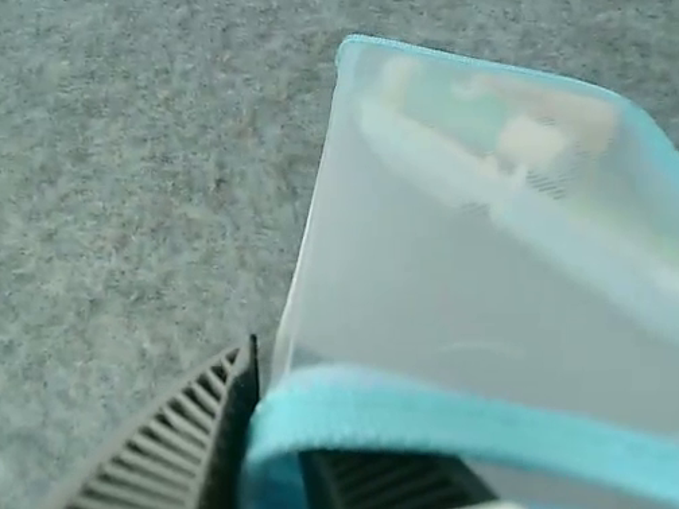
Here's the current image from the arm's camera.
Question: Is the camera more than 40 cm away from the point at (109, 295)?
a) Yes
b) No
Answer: b

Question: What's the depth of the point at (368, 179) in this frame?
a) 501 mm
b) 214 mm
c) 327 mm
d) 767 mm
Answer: b

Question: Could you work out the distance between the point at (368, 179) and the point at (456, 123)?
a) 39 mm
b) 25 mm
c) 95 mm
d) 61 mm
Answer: a

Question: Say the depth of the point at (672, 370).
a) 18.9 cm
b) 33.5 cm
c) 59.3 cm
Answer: a

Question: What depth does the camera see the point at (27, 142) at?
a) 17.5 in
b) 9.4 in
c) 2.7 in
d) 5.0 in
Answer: b

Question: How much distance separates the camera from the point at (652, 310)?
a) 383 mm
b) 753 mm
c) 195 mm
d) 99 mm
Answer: c

